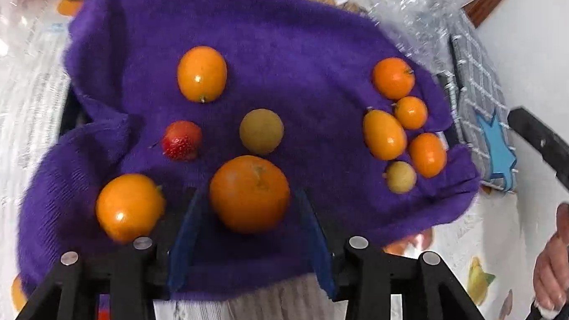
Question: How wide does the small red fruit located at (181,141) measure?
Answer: 0.8 in

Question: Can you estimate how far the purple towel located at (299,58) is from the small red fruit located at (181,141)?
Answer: 5.3 in

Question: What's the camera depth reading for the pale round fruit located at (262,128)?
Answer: 5.8 in

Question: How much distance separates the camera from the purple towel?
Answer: 8.5 in

